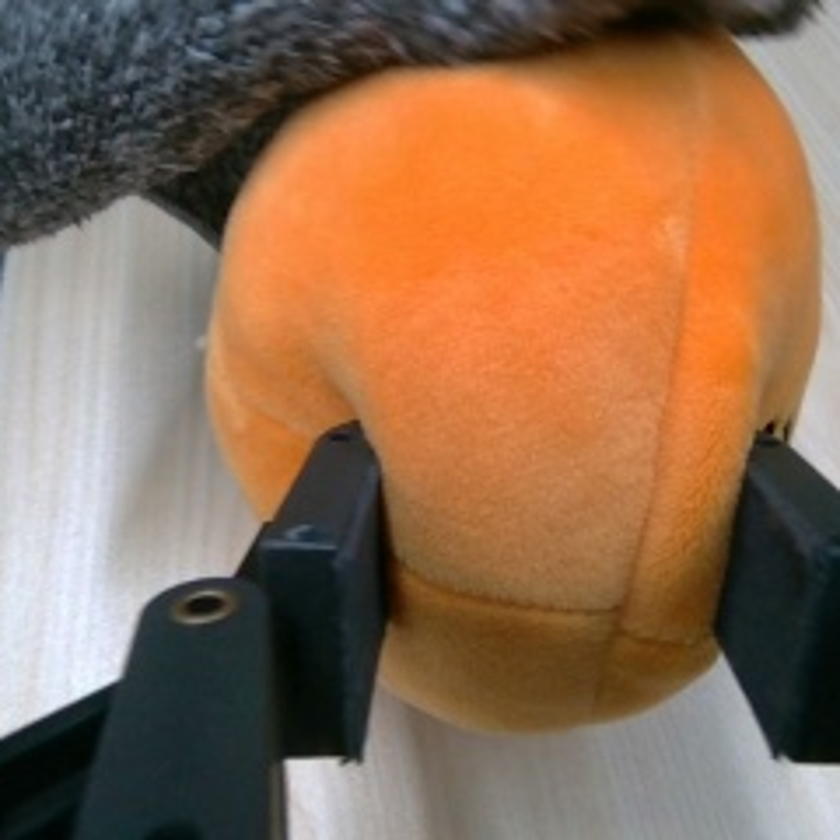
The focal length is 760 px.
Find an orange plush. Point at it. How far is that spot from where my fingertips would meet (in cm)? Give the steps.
Where the fingertips would meet: at (528, 464), depth ~ 11.2 cm
Orange plush: at (516, 288), depth ~ 7.8 cm
Ahead = object depth - fingertip depth = 7.8 - 11.2 = -3.4 cm
Right of the fingertips ~ -0.4 cm
Down from the fingertips ~ -2.0 cm
Total distance = sqrt(ahead**2 + right**2 + down**2) = sqrt((-3.4)**2 + (-0.4)**2 + (-2.0)**2) = 4.0 cm
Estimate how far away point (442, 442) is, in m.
0.082
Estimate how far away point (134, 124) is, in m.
0.113
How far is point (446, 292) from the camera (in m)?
0.080
